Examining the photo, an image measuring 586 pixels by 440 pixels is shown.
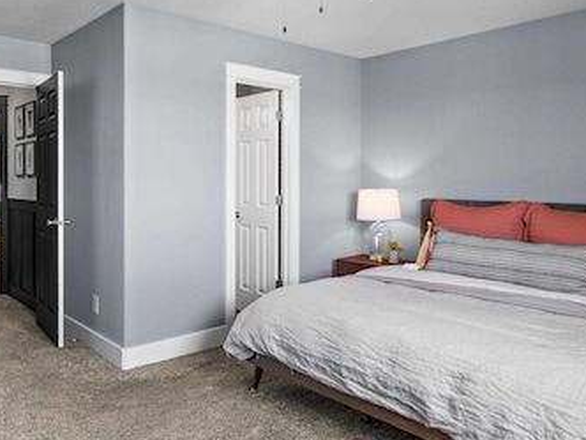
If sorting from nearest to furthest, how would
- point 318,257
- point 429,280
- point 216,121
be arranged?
point 429,280, point 216,121, point 318,257

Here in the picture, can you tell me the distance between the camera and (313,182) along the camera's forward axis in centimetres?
471

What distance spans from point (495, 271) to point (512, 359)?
1287 millimetres

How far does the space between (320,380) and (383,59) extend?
130 inches

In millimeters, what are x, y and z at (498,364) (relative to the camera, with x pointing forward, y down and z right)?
(2117, 545, 766)

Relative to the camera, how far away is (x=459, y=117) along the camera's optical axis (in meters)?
4.49

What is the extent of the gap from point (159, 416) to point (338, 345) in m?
1.04

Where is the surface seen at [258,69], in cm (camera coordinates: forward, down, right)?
(417, -122, -29)

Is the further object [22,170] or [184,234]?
[22,170]

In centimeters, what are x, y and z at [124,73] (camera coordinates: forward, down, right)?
(334, -98, -113)

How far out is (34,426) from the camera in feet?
8.43

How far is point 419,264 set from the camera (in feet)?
13.0

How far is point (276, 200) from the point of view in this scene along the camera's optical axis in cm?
460

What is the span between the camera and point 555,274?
310cm

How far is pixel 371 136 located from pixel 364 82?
1.80ft

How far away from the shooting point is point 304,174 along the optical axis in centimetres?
462

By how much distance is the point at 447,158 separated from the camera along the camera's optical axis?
4.58 metres

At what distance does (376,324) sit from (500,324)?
530 millimetres

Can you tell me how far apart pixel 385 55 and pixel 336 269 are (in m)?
2.04

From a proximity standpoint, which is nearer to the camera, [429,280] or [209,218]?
[429,280]

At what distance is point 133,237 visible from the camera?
11.3ft

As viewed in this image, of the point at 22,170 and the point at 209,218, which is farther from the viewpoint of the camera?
the point at 22,170

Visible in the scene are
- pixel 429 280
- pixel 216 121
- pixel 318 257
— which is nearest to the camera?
pixel 429 280
